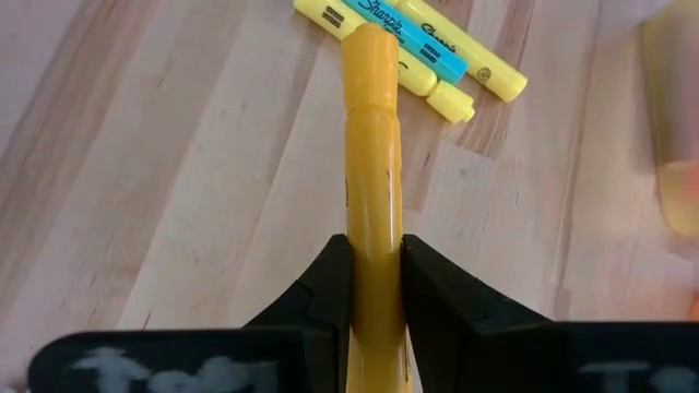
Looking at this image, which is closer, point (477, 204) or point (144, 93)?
point (144, 93)

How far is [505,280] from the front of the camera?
0.22 m

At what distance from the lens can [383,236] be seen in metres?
0.09

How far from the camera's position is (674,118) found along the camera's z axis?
0.25 meters

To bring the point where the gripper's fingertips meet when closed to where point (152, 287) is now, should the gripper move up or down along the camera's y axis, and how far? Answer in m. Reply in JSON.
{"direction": "down", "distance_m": 0.026}

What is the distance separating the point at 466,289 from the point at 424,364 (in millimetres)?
25

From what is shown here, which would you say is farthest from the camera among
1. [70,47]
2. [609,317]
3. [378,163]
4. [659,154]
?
[659,154]

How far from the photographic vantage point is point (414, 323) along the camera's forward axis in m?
0.09

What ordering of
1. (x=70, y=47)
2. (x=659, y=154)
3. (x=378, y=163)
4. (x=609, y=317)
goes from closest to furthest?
(x=378, y=163)
(x=70, y=47)
(x=609, y=317)
(x=659, y=154)

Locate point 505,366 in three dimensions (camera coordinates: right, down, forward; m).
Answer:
(0.022, 0.024, 0.049)

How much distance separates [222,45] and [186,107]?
0.137 ft

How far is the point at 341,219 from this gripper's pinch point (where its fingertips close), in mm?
91

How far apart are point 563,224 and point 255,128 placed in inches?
8.00

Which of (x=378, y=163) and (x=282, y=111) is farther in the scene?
(x=282, y=111)

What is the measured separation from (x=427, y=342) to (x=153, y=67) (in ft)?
0.63

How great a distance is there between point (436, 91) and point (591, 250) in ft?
0.49

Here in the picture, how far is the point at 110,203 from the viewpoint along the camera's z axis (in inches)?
6.86

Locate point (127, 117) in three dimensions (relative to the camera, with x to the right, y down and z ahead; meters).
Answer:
(-0.114, -0.041, 0.182)

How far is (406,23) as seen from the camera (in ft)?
0.68

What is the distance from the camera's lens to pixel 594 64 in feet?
0.85

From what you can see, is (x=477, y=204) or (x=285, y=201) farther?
(x=477, y=204)

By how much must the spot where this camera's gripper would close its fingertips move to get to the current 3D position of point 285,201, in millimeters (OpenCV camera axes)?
(-44, -16, 85)

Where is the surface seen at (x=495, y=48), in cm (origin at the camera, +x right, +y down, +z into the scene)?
(10.1, -10.1, 24.1)

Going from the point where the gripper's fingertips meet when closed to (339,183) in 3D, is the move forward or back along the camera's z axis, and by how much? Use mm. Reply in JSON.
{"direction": "forward", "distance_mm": 93}

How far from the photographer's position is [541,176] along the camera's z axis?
0.23 meters

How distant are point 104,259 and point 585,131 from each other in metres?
0.30

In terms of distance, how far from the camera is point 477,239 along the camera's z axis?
0.709 feet
